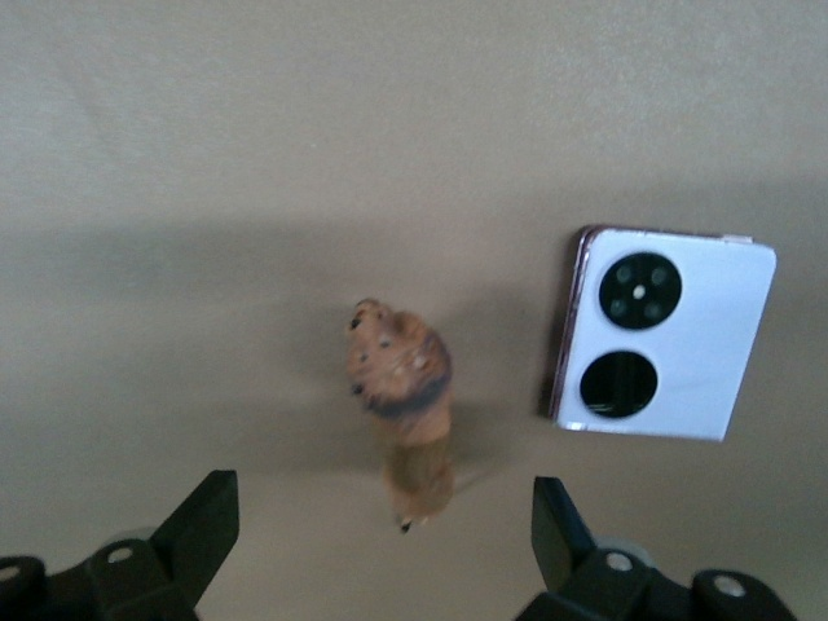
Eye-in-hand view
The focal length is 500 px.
* **width across the phone at (665, 307):** 76 mm.
* **the phone at (665, 307) depth (from camera):** 195 mm.
